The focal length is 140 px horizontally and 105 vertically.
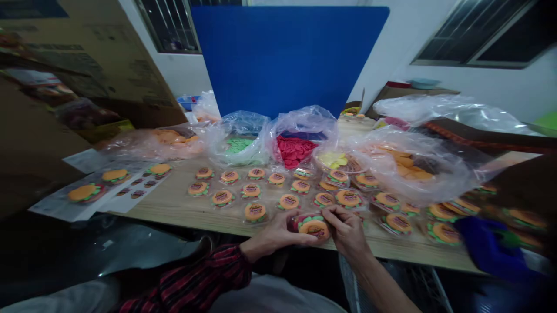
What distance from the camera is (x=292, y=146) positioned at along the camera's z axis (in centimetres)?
60.1

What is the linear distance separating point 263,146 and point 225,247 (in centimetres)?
40.9

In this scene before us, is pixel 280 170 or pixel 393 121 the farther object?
pixel 393 121

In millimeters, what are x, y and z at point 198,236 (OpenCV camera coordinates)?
(-510, 735, 942)

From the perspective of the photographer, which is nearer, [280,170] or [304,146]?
[280,170]

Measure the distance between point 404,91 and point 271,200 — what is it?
78.76 inches

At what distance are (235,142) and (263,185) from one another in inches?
14.53

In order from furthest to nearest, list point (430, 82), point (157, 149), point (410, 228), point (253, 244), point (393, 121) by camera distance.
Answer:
point (430, 82)
point (393, 121)
point (157, 149)
point (410, 228)
point (253, 244)

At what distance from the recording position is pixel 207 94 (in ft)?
2.40

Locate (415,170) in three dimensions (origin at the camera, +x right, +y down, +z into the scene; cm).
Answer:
(59.4, 7.9, 56.4)

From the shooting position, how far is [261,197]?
459 mm

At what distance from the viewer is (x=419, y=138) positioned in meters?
0.50

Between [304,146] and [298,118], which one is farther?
[304,146]

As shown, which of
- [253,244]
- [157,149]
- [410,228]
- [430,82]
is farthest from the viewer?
[430,82]

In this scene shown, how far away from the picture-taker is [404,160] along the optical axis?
57.3 cm

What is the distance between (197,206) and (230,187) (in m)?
0.12

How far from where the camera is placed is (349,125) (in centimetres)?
112.2

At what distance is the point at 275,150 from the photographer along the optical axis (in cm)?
54.5

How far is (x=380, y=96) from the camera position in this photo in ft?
4.88

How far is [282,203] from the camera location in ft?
1.35

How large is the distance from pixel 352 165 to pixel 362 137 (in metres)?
0.17

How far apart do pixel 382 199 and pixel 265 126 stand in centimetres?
50.2

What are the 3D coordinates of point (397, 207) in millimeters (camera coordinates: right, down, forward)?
(366, 199, 396)
